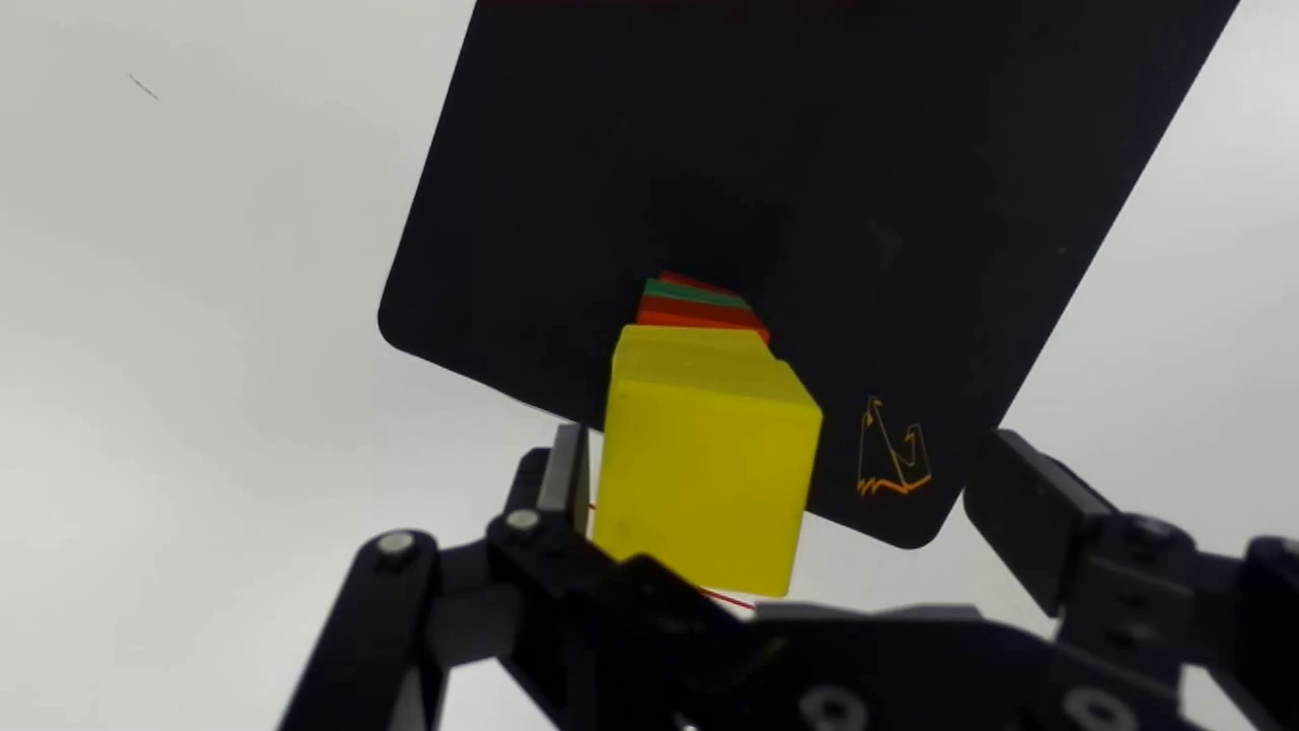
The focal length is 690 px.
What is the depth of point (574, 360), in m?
0.419
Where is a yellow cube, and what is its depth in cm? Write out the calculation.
Location: (714, 414)
Edge pixels: (605, 439), (810, 471)
Size in the image = √((810 − 605)² + (471 − 439)²) = 207 px
Actual size ≈ 4.8 cm
Depth = focal length × actual size / size in the image = 690 × 4.8 / 207 = 16.0 cm
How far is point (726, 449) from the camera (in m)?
0.160
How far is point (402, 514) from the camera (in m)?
0.448
